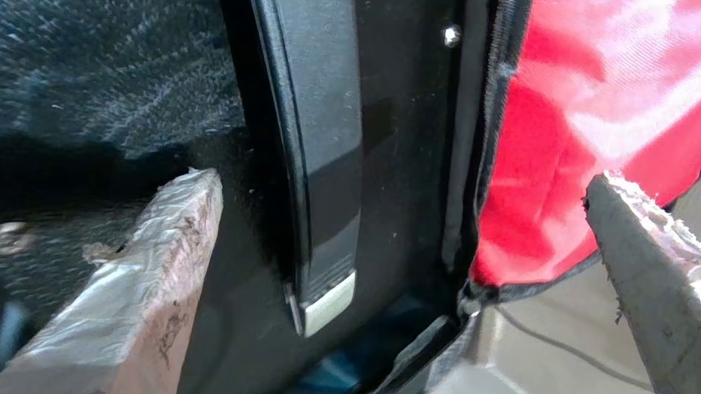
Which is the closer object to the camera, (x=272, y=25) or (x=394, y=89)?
(x=272, y=25)

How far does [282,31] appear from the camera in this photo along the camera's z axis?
0.12 metres

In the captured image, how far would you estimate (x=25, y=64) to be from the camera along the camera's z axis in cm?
10.3

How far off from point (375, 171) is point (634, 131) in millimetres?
133

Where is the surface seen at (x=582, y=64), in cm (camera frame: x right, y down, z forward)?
(9.9, -5.7, 20.6)

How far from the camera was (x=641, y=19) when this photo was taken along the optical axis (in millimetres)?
200

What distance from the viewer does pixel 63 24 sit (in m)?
0.10

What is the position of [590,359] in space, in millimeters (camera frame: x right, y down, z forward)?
(281, 191, 549)

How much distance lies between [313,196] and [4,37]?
91mm

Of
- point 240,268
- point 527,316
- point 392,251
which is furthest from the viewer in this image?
point 527,316

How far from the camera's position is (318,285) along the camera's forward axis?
194 millimetres

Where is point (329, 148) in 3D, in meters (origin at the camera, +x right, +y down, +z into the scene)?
(-0.007, -0.015, 0.156)

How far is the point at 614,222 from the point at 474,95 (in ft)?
0.36

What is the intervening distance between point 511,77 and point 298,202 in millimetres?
105

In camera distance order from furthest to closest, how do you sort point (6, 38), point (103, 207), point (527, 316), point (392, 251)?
point (527, 316) > point (392, 251) > point (103, 207) > point (6, 38)

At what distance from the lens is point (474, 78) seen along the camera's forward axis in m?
0.20

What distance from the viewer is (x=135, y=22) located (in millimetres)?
113

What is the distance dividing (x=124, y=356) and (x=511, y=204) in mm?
211

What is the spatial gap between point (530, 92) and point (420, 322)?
0.13 m

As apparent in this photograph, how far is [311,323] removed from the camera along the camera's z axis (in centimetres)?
20.6

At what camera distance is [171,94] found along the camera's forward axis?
12.6 cm

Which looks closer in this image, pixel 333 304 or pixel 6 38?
pixel 6 38

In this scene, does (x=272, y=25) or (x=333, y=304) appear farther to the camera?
(x=333, y=304)
